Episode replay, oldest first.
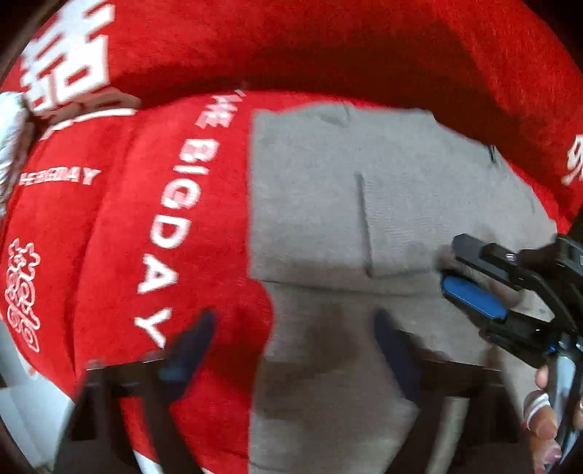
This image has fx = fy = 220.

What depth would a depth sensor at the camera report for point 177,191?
18.2 centimetres
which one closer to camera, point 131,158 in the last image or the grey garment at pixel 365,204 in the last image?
The grey garment at pixel 365,204 in the last image
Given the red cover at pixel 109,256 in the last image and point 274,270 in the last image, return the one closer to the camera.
Point 274,270 in the last image
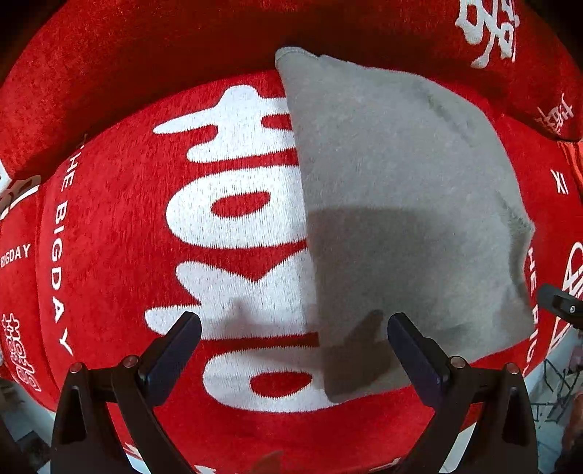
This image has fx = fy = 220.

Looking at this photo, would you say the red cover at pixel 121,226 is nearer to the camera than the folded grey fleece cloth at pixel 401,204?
Nope
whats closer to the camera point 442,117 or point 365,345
Point 365,345
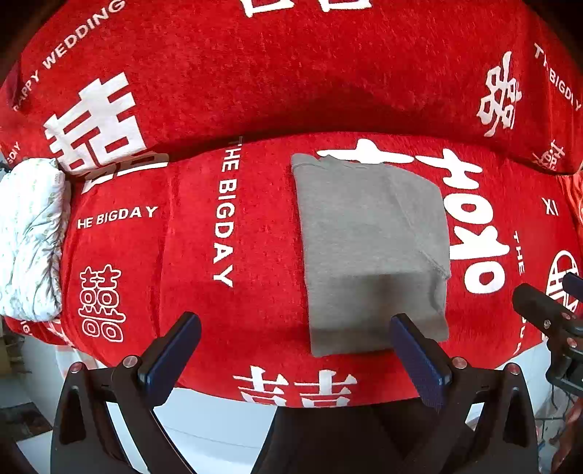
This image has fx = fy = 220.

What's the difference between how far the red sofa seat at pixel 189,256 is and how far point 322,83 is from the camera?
9.1 centimetres
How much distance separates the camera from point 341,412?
32.4 centimetres
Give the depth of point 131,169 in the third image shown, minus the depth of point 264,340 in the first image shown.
29.7 centimetres
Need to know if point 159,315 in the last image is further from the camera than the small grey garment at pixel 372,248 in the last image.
Yep
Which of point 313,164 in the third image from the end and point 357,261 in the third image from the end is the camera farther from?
Point 313,164 in the third image from the end
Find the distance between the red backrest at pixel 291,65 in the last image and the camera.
25.2 centimetres
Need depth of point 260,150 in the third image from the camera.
40.7 centimetres
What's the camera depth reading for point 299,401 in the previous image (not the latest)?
14.6 centimetres
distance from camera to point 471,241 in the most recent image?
31.5 centimetres
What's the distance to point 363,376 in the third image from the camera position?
30.0 centimetres
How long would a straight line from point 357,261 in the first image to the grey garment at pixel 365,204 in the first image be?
4.5 centimetres
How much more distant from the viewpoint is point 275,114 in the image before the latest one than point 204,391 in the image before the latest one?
3.5 centimetres
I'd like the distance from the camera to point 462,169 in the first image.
18.9 centimetres
